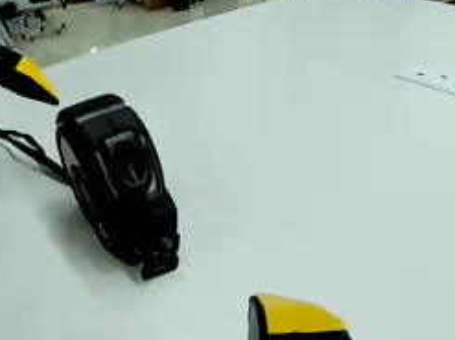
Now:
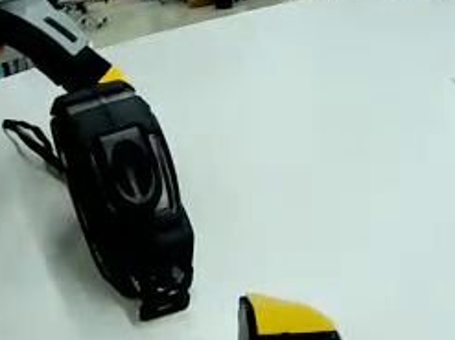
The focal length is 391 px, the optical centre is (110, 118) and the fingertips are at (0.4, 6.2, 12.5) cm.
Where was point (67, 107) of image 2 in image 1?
[74, 117]
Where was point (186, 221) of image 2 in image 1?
[170, 198]
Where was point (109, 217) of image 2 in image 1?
[113, 200]
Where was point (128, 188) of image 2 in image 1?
[128, 176]
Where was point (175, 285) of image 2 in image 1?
[167, 250]
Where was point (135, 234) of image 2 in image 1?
[134, 212]
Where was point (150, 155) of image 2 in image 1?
[142, 150]
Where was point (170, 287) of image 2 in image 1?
[163, 251]
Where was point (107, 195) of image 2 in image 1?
[112, 183]
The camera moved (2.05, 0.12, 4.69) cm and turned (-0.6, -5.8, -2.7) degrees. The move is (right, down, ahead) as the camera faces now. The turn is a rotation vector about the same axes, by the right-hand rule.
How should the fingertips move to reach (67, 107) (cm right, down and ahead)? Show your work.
In image 1: (74, 117)
Lens distortion: small
Without the rotation = (74, 117) rotated by (0.6, 5.8, 2.7) degrees = (114, 112)
Parallax in x = 114 − 67 = 47 px
Pixels from centre = 114 − 110 = 4 px
Depth = (focal length × move right − pixels from centre × move ahead) ÷ parallax = (391 × 2.05 − 4 × 4.69) ÷ 47 = (801.55 − 18.76) ÷ 47 = 782.79 ÷ 47 = 16.7 cm
Right of the camera = (x − centre x) × depth ÷ focal length = (67 − 110) × 16.7 ÷ 391 = -1.8 cm
Down from the camera = (y − centre y) × depth ÷ focal length = (107 − 118) × 16.7 ÷ 391 = -0.5 cm
Offset = (right, down, depth) − fingertips = (-1.8, -0.5, 16.7) − (0.4, 6.2, 12.5) = (-2.2, -6.7, 4.2) cm
Would closing now pinch that exact spot? no
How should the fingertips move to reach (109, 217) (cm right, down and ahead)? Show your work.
In image 1: (113, 200)
Lens distortion: small
Without the rotation = (113, 200) rotated by (0.6, 5.8, 2.7) degrees = (149, 197)
Parallax in x = 149 − 109 = 40 px
Pixels from centre = 149 − 110 = 39 px
Depth = (focal length × move right − pixels from centre × move ahead) ÷ parallax = (391 × 2.05 − 39 × 4.69) ÷ 40 = (801.55 − 182.91) ÷ 40 = 618.64 ÷ 40 = 15.5 cm
Right of the camera = (x − centre x) × depth ÷ focal length = (109 − 110) × 15.5 ÷ 391 = 0.0 cm
Down from the camera = (y − centre y) × depth ÷ focal length = (217 − 118) × 15.5 ÷ 391 = 3.9 cm
Offset = (right, down, depth) − fingertips = (0.0, 3.9, 15.5) − (0.4, 6.2, 12.5) = (-0.4, -2.3, 3.0) cm
Would closing now pinch that exact spot? no
